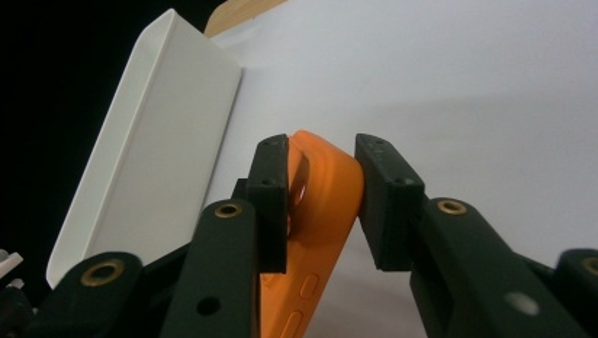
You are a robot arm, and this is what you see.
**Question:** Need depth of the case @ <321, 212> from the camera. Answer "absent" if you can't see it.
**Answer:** 9 centimeters

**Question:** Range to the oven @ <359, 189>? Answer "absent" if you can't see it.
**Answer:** absent

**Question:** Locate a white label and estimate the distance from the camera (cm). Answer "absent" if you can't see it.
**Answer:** absent

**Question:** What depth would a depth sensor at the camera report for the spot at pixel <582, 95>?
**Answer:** 14 centimeters

